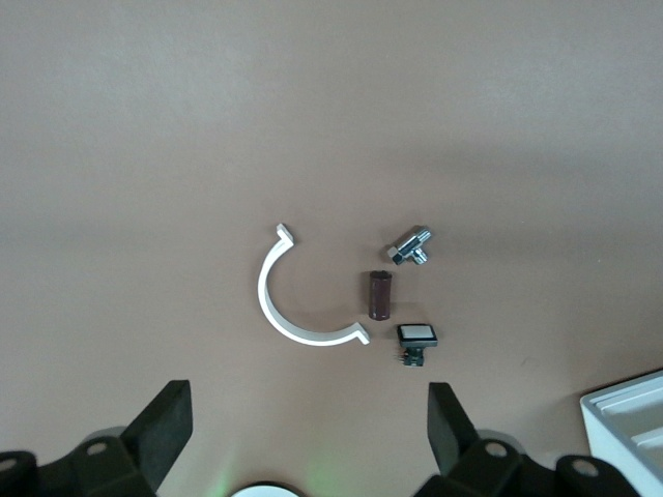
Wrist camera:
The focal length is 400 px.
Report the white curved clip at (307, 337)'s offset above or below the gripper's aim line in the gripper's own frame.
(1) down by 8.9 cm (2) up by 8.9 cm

1

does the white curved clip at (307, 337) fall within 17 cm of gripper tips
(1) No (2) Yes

1

